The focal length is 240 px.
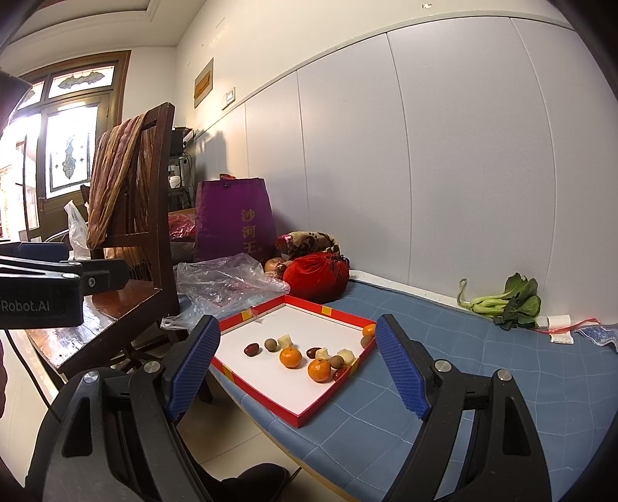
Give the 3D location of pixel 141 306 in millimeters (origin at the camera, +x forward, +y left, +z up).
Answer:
(425, 334, -116)

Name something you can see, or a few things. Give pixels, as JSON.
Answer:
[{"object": "red-rimmed white tray", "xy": [267, 394]}]

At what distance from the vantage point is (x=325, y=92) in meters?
0.655

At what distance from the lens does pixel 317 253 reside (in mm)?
687

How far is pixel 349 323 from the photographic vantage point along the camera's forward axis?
0.475m

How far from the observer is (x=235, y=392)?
314 millimetres

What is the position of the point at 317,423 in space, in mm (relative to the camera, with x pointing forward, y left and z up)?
(243, -26, -217)

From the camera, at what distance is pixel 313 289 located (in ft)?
1.884

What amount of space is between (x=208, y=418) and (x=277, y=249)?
63.2 cm

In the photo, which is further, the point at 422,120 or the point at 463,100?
the point at 422,120

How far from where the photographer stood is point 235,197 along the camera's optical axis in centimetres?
66.4

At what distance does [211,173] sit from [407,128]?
49.93 inches

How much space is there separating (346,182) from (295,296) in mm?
378

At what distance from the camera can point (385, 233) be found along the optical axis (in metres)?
0.639

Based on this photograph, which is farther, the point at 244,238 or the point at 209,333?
the point at 244,238

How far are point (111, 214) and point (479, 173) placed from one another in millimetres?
955

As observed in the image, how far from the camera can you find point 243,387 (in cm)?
30.0

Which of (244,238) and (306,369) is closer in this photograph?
(306,369)
